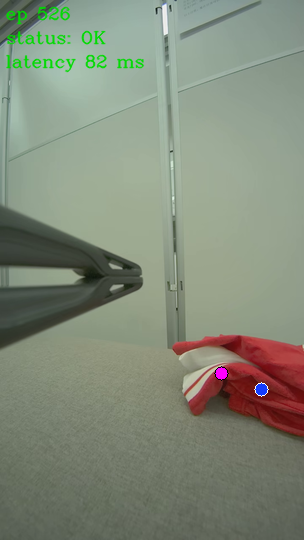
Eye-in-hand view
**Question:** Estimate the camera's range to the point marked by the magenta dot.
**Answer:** approximately 21.4 centimetres

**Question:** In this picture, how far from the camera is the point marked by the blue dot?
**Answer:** approximately 20.1 centimetres

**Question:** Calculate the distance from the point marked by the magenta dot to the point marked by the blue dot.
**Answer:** approximately 3.9 centimetres

